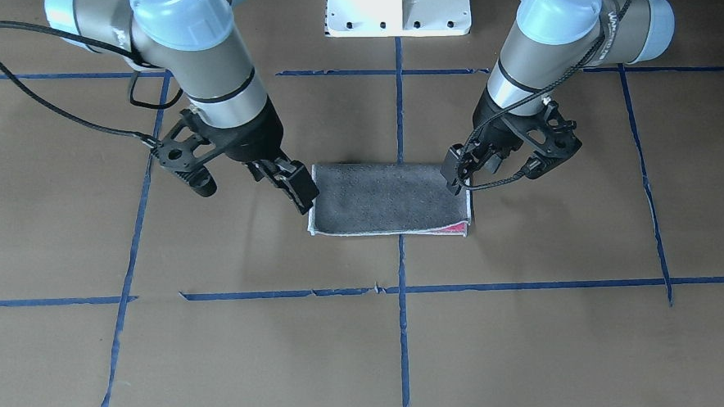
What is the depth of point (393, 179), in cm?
89.2
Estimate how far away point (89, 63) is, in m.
0.97
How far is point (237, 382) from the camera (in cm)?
77.5
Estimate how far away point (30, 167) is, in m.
0.89
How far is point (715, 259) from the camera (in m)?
0.88
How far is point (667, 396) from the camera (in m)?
0.79
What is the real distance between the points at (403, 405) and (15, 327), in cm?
55.2
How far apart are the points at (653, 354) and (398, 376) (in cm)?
36.5
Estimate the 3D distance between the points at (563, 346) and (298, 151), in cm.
51.6
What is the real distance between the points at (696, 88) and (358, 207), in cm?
64.0
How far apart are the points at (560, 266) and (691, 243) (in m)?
0.21
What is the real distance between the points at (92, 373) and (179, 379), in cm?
12.0
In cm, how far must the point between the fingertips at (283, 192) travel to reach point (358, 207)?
14.2
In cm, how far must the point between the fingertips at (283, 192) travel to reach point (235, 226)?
14.6
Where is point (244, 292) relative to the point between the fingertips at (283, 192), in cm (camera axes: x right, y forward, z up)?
-7.2, 5.3, -14.3
